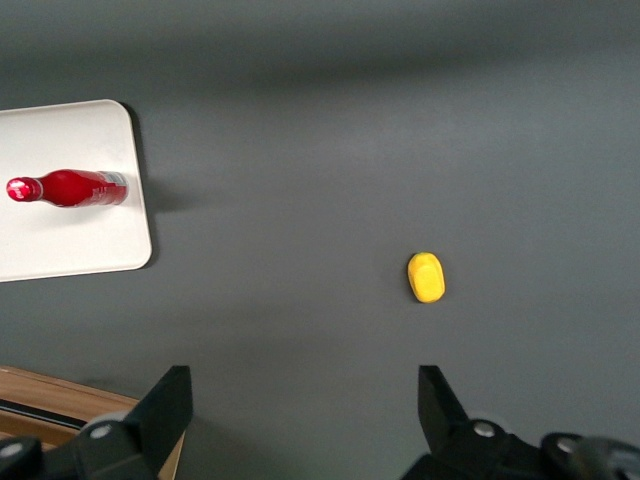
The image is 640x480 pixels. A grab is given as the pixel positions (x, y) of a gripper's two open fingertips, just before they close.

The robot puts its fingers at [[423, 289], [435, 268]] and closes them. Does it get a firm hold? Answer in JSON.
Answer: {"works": false, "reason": "too_narrow"}

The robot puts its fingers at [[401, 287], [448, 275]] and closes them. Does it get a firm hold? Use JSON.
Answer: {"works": true}

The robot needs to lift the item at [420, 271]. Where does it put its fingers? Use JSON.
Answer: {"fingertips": [[402, 281], [444, 270]]}

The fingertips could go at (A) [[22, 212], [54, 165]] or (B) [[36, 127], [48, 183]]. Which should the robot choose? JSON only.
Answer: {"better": "A", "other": "finger_hits_object"}

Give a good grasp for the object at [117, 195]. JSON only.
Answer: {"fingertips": [[40, 161], [51, 215]]}

